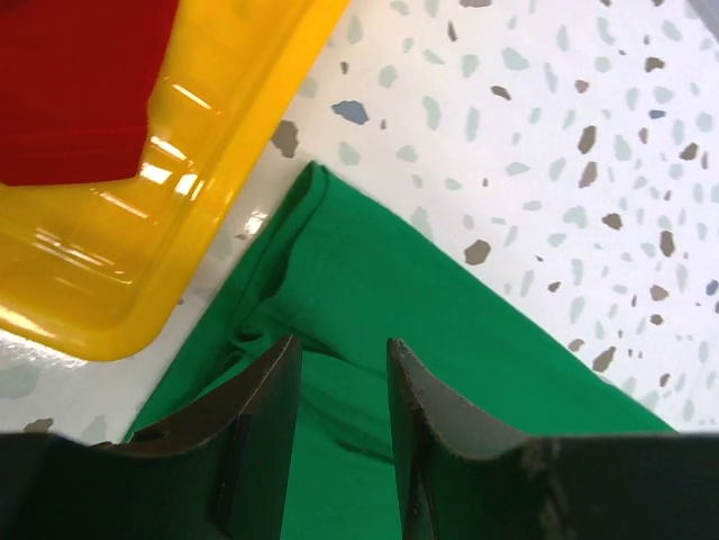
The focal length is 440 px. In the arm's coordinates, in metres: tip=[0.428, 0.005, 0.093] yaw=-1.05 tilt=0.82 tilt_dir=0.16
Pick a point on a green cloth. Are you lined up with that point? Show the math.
Green cloth: at (338, 275)
Spot straight below the gripper: (292, 308)
Gap right in the image ~ 0.025 m
Gap up in the image ~ 0.017 m
Image right, in the arm's axes = (cos(yaw), sin(yaw)) = (cos(-1.05), sin(-1.05)) = (0.498, -0.867)
Image up, in the arm's axes = (-sin(yaw), cos(yaw)) = (0.867, 0.498)
Move = gap right * image right + gap up * image up = 0.025 * (0.498, -0.867) + 0.017 * (0.867, 0.498) = (0.027, -0.013) m
New position = tip + move = (0.428, 0.005) + (0.027, -0.013) = (0.455, -0.008) m
Length of the move = sqrt(0.027**2 + (-0.013)**2) = 0.030 m
Lined up (within 0.02 m)? 0.030 >= 0.02, so no
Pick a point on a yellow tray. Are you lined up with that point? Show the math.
Yellow tray: at (101, 258)
Spot straight below the gripper: (292, 308)
Gap right in the image ~ -0.084 m
Gap up in the image ~ 0.027 m
Image right, in the arm's axes = (cos(yaw), sin(yaw)) = (cos(-1.05), sin(-1.05)) = (0.498, -0.867)
Image up, in the arm's axes = (-sin(yaw), cos(yaw)) = (0.867, 0.498)
Move = gap right * image right + gap up * image up = -0.084 * (0.498, -0.867) + 0.027 * (0.867, 0.498) = (-0.018, 0.086) m
New position = tip + move = (0.428, 0.005) + (-0.018, 0.086) = (0.410, 0.091) m
Length of the move = sqrt((-0.018)**2 + 0.086**2) = 0.088 m
Lined up (within 0.02 m)? 0.088 >= 0.02, so no
